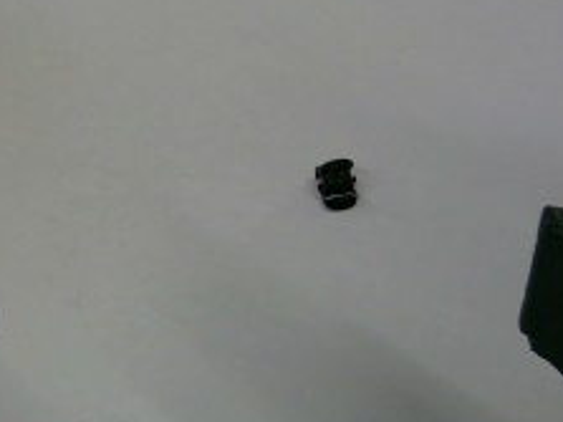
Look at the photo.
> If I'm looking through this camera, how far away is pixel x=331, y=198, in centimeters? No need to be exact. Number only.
17
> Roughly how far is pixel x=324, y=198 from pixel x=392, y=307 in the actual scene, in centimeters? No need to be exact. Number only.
4
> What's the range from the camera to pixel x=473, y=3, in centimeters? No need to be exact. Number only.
23
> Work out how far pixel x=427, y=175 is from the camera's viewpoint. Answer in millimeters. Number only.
178
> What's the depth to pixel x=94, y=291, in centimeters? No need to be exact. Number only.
16
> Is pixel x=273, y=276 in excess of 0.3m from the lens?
No
